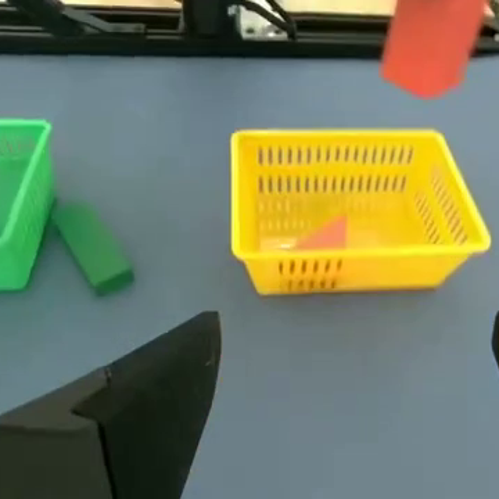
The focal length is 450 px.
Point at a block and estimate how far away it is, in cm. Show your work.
Location: (100, 258)
Edges: (72, 256), (110, 233)
Span in the image = √((110 - 72)² + (256 - 233)²) = 44 px
Physical span ≈ 2.7 cm
Depth = focal length · physical span / span in the image = 450 · 2.7 / 44 = 27.6 cm
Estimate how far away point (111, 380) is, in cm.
6.9
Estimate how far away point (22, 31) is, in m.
0.44
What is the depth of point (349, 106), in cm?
43.4
